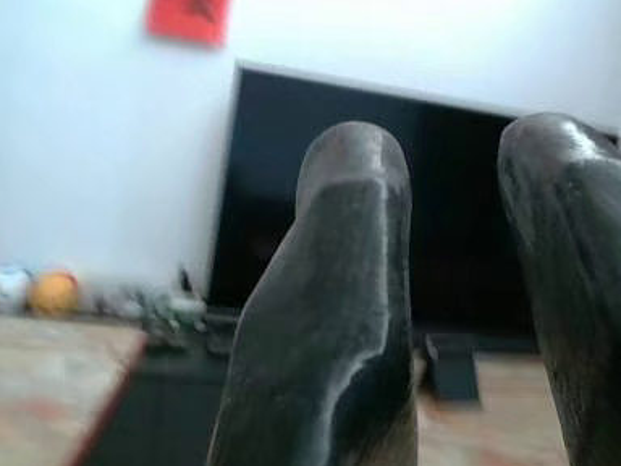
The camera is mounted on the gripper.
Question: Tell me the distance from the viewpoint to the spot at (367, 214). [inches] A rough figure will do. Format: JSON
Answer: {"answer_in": 3}

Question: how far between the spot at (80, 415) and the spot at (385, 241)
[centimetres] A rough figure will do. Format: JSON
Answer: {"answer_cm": 74}

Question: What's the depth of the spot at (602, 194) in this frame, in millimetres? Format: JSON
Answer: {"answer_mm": 65}

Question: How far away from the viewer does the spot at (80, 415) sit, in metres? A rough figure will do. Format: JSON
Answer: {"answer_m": 0.74}

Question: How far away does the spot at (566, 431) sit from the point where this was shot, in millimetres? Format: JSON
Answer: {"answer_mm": 76}

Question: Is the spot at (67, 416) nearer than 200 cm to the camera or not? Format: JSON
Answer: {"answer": true}

